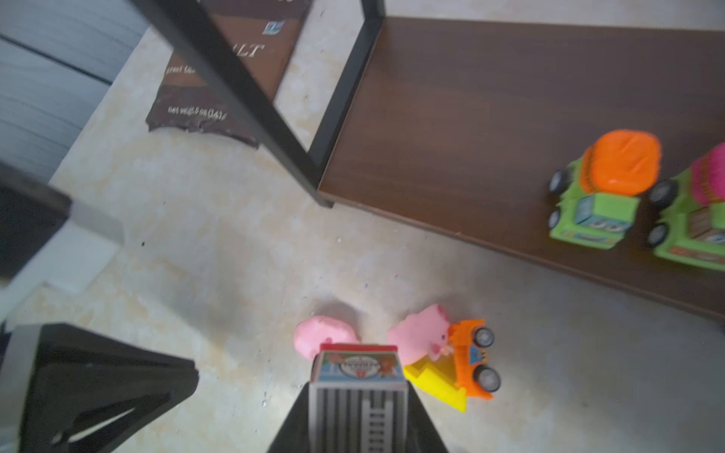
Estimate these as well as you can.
**In this picture, how far from the camera is the worktop at pixel <219, 275>?**
About 24.7 cm.

**If I'm looking through this camera, how far away is the orange-topped truck at pixel <605, 185>?**
About 12.1 cm.

**34 cm — is the spot at pixel <313, 310> closer than that to the camera?**
Yep.

